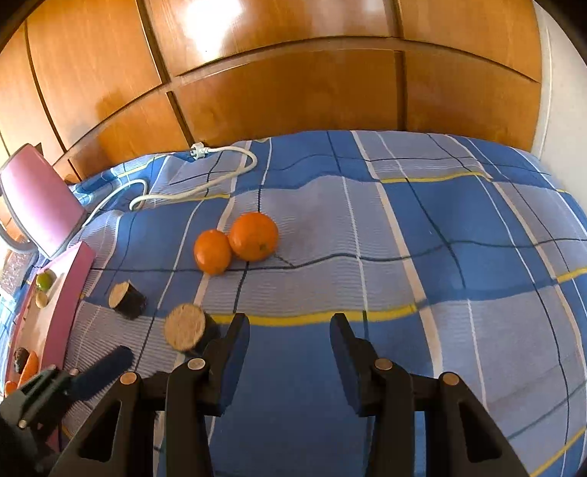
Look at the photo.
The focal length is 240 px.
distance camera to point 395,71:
28.7 cm
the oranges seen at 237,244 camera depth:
18.2 cm
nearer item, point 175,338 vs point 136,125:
Point 175,338
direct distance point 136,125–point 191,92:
14.2 cm
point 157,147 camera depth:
39.6 cm
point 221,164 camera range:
32.3 cm
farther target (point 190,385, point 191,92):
Point 191,92
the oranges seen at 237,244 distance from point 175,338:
8.7 cm
